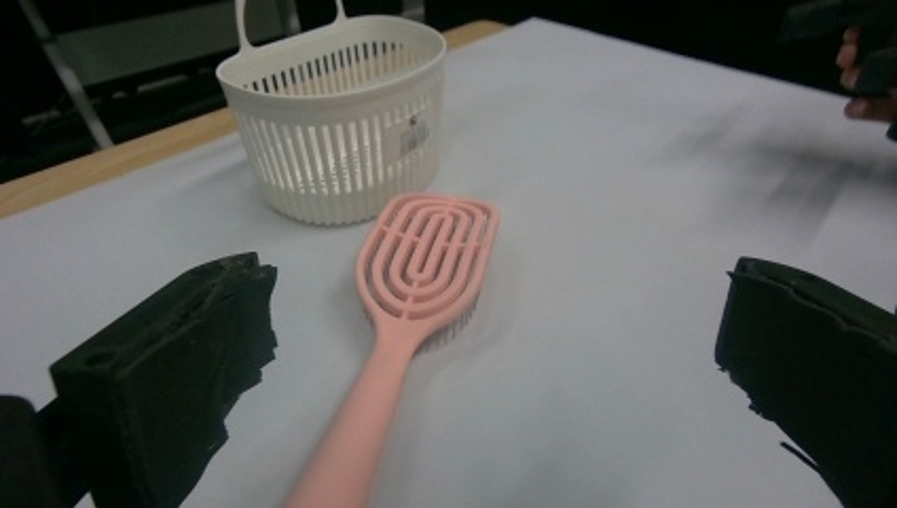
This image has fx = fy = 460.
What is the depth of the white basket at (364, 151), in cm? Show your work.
Actual size ≈ 13.8 cm
Edge pixels: (229, 105), (438, 120)
Apparent size = sqrt((438 - 229)^2 + (120 - 105)^2) = 210 px
Depth = focal length * actual size / apparent size = 460 * 13.8 / 210 = 30.2 cm
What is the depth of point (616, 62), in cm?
58.0
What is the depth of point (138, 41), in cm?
149.4
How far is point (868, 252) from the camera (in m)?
0.32
